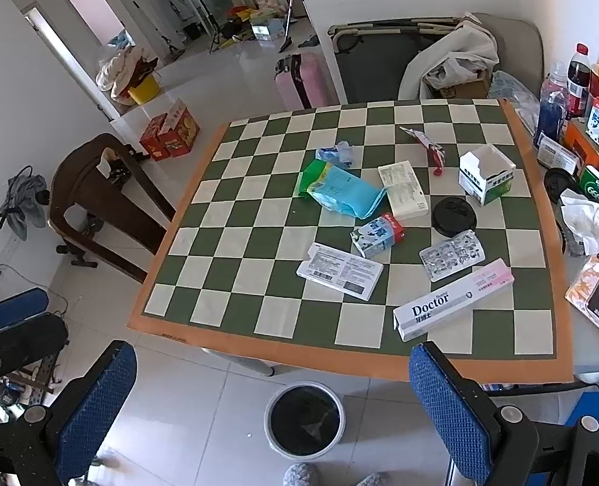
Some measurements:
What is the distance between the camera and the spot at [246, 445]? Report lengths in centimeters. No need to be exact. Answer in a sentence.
The spot at [246, 445] sits 111 centimetres from the camera.
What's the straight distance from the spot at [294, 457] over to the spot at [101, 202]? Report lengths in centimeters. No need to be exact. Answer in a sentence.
Taking depth into account, the spot at [294, 457] and the spot at [101, 202] are 107 centimetres apart.
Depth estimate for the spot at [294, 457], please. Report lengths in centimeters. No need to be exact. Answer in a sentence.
As far as I can tell, the spot at [294, 457] is 85 centimetres from the camera.
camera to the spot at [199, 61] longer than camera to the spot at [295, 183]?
Yes
